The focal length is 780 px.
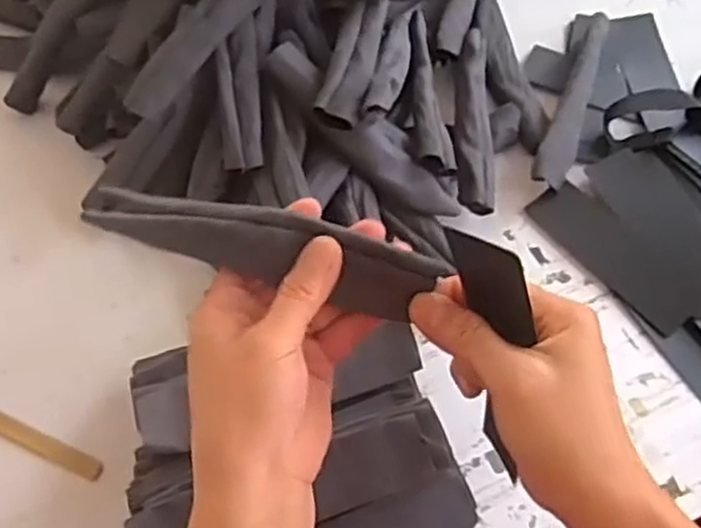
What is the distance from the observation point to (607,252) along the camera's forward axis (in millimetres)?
623

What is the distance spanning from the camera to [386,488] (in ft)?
1.571

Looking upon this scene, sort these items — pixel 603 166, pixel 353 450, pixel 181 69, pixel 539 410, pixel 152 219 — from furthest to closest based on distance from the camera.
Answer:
pixel 603 166
pixel 181 69
pixel 353 450
pixel 152 219
pixel 539 410

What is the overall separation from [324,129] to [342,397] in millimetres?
215

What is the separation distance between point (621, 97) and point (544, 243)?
0.555 feet

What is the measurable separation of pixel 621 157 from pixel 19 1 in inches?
23.71

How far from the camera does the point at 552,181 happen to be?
0.638m

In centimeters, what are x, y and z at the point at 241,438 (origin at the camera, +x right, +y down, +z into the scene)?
(-4.7, 7.5, 33.6)

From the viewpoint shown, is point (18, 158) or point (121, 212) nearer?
point (121, 212)

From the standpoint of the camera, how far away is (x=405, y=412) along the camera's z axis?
0.483 metres

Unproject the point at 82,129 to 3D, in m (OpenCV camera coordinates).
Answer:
(-0.232, -0.116, 0.673)

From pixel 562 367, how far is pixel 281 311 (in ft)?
0.421

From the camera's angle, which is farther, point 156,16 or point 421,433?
point 156,16

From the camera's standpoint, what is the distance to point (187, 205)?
384 millimetres

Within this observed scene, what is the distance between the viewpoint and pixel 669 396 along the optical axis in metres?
0.573

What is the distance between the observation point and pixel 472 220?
2.112ft

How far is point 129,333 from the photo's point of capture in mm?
617

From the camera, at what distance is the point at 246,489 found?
0.334 meters

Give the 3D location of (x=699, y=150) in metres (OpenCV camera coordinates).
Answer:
(0.293, -0.095, 0.656)

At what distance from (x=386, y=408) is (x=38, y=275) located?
32.9 cm

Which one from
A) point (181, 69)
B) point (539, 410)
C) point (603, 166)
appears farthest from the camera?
point (603, 166)

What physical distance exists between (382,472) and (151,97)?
12.59 inches

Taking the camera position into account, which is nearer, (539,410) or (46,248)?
(539,410)
